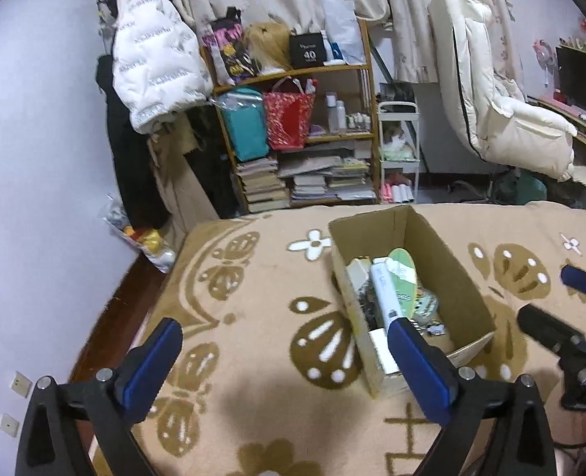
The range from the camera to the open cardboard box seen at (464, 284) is 26cm.
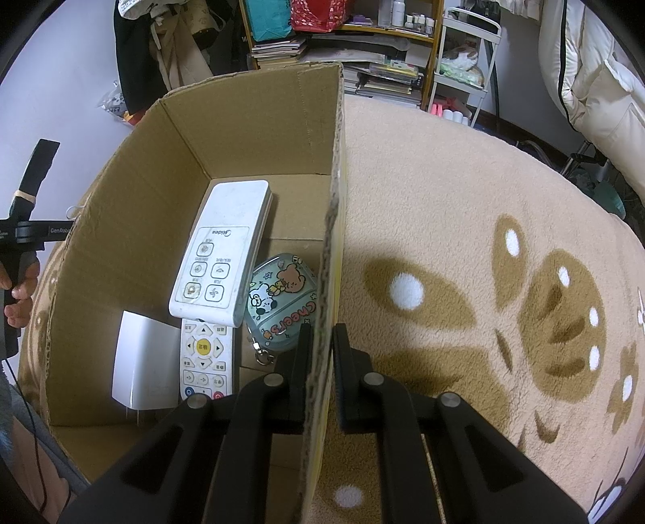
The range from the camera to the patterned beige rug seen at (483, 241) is 19cm.
